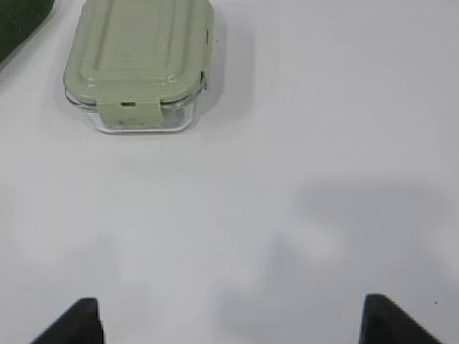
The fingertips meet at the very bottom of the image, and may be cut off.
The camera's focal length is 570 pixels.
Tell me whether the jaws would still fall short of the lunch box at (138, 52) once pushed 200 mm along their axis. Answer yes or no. yes
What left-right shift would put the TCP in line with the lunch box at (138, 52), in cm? For the lunch box at (138, 52): 5.9 cm left.
